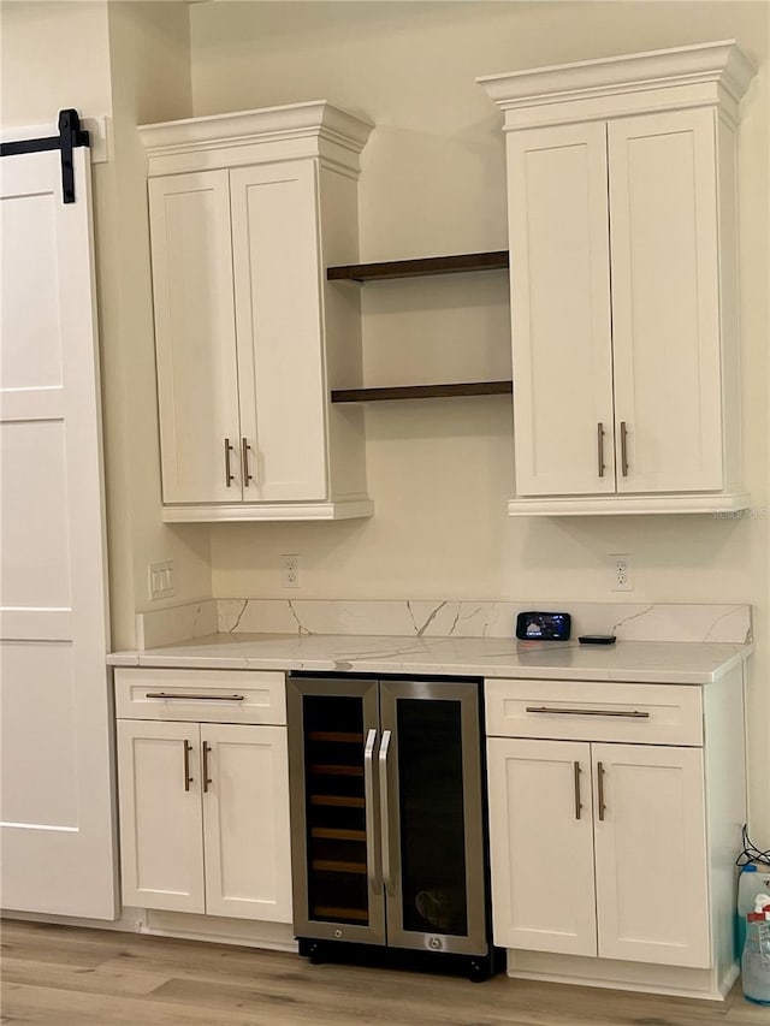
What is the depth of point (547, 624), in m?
3.980
